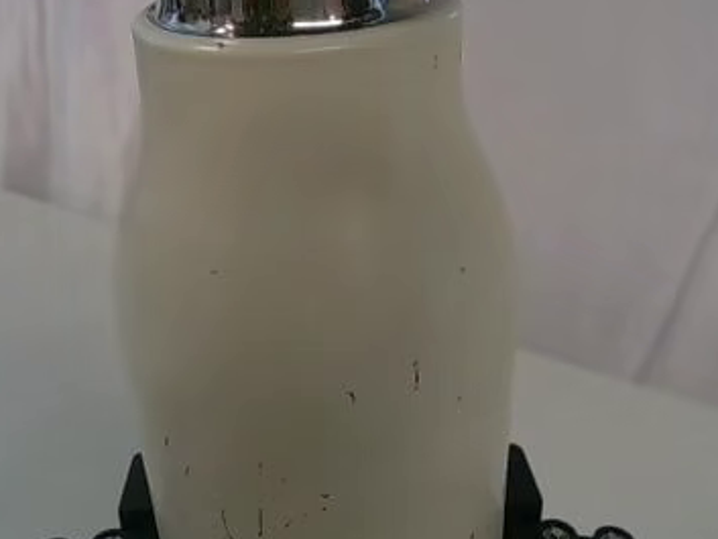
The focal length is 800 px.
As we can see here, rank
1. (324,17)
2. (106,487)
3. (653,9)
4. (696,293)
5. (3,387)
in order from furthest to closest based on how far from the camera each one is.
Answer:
(696,293), (653,9), (3,387), (106,487), (324,17)

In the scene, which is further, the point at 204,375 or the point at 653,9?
the point at 653,9

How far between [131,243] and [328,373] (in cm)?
3.7

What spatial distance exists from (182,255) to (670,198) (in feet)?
1.45

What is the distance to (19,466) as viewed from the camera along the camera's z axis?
36.8cm

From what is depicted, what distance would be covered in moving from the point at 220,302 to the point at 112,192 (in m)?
0.60

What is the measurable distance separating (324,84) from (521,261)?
1.519ft

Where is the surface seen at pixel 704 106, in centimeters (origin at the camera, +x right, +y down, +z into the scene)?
(19.9, -9.5, 47.2)

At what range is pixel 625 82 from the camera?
19.04 inches

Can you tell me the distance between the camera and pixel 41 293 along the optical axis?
20.14 inches

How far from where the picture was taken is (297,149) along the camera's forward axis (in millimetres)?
105

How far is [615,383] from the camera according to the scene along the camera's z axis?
50.3cm

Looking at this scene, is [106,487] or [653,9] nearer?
[106,487]

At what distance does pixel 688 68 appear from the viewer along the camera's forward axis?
467mm

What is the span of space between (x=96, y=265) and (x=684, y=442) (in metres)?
0.39

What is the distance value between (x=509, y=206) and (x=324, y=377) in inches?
17.31

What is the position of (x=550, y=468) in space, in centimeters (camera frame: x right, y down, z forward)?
(9.6, 10.0, 42.1)

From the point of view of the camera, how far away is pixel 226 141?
4.17 inches

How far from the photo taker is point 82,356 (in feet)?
1.49

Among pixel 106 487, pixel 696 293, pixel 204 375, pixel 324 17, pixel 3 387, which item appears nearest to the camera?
pixel 324 17

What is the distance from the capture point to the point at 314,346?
0.12m

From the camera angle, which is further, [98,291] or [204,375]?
[98,291]

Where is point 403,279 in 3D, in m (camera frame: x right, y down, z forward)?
(0.006, 0.001, 0.115)
